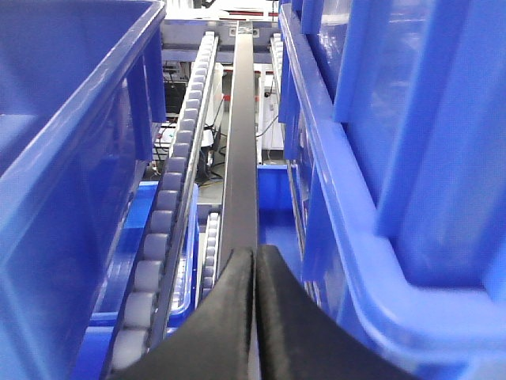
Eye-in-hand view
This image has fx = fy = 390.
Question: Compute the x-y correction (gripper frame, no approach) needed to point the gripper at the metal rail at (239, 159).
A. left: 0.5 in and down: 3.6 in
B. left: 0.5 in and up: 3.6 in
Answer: A

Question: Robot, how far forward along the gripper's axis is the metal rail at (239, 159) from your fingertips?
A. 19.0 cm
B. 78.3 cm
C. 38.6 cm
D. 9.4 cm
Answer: C

